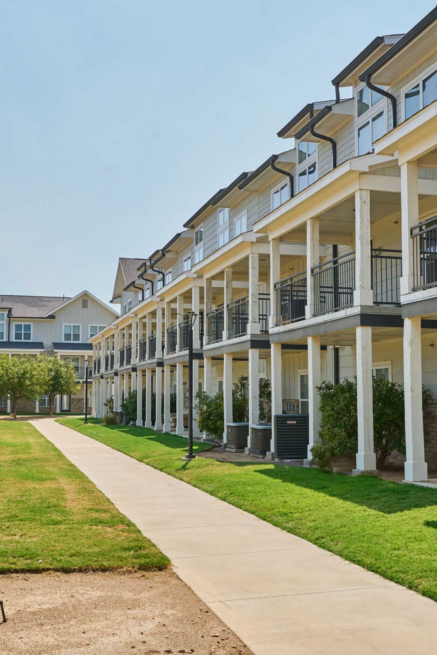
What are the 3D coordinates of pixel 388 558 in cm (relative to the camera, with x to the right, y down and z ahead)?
(186, 253, 731)

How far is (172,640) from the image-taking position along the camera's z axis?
5.16m

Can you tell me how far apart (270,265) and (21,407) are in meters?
44.7

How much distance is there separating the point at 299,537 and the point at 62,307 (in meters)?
55.2

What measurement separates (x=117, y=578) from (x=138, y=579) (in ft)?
0.74

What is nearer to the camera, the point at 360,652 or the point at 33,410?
the point at 360,652

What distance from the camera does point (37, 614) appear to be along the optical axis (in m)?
5.73

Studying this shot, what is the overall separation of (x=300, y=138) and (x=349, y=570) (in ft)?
47.1

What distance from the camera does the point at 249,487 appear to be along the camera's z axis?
1237 centimetres

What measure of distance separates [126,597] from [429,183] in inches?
416

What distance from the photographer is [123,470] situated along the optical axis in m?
16.6

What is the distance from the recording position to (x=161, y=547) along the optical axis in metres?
8.34

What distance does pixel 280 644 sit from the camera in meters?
5.11

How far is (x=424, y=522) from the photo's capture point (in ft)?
28.7

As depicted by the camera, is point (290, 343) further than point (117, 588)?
Yes

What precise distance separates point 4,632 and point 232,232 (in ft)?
70.0

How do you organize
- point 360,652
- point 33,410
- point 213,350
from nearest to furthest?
point 360,652
point 213,350
point 33,410

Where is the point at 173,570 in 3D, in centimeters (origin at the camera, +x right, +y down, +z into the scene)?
(-49, 265, 727)

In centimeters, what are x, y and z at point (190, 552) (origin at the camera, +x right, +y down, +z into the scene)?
(-34, 274, 810)

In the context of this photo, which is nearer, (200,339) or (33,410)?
(200,339)

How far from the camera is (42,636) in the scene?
17.1 feet

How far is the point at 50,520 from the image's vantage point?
965cm

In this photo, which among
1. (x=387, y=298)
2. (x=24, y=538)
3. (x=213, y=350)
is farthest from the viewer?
(x=213, y=350)
